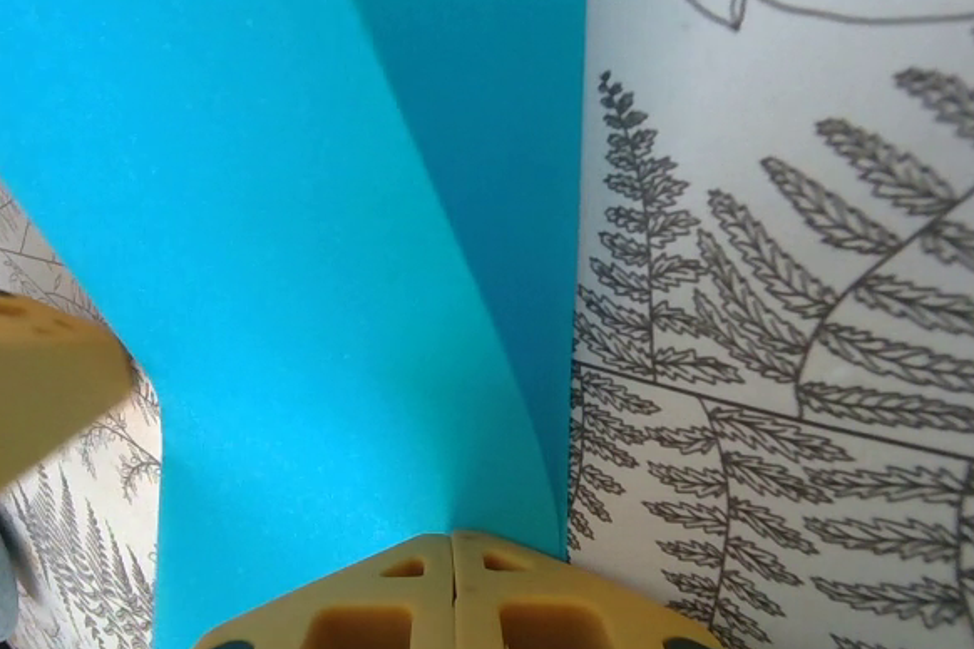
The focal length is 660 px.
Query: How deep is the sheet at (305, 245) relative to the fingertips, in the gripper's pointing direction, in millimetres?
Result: Approximately 16 millimetres
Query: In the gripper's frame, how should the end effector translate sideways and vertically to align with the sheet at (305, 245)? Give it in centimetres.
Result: Left: 2.1 centimetres and up: 4.2 centimetres
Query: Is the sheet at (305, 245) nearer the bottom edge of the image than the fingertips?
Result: No
